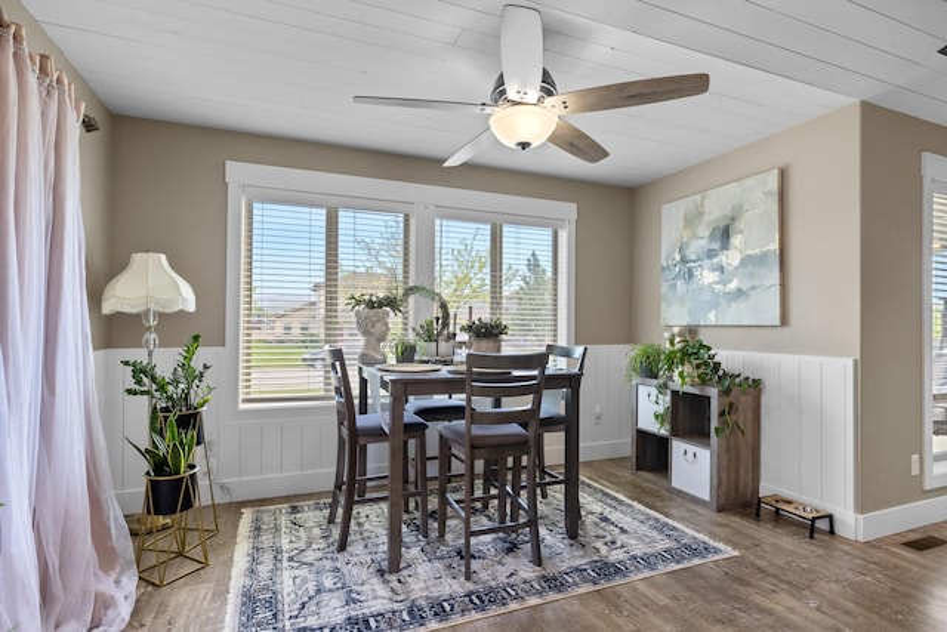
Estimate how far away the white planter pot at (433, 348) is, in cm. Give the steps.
Opposite edges: (416, 350), (454, 349)
Physical size ~ 22.6 cm
Size in pixels = sqrt((454 - 416)**2 + (350 - 349)**2) = 38 px
Focal length ~ 520 px
Depth = focal length * physical size / size in pixels = 520 * 22.6 / 38 = 309.3 cm
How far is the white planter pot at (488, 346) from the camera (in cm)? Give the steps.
Opposite edges: (470, 344), (502, 345)
Physical size ~ 17.3 cm
Size in pixels = sqrt((502 - 470)**2 + (345 - 344)**2) = 32 px
Depth = focal length * physical size / size in pixels = 520 * 17.3 / 32 = 281.1 cm
